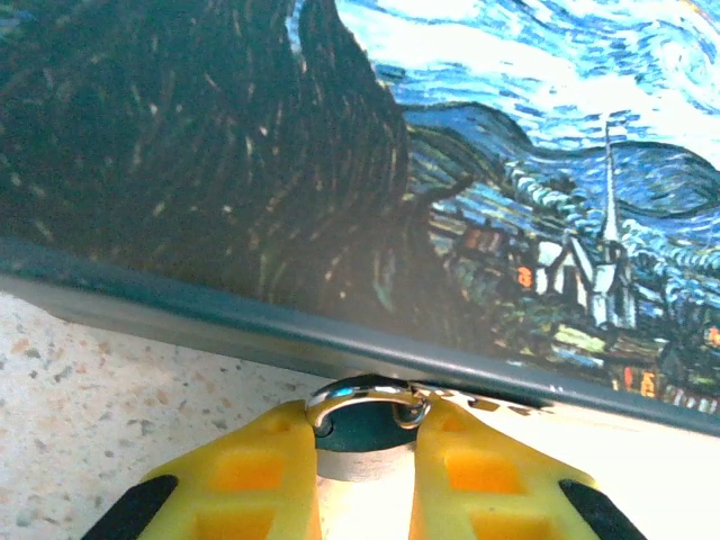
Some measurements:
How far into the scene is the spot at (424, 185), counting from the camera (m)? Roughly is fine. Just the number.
0.06
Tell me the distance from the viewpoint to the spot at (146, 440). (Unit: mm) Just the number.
103
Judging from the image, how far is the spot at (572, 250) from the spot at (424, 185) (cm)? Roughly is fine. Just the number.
2
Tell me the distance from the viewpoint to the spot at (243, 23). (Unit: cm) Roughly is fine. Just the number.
5
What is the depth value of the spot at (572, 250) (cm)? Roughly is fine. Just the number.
6
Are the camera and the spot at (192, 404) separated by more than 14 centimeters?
nope
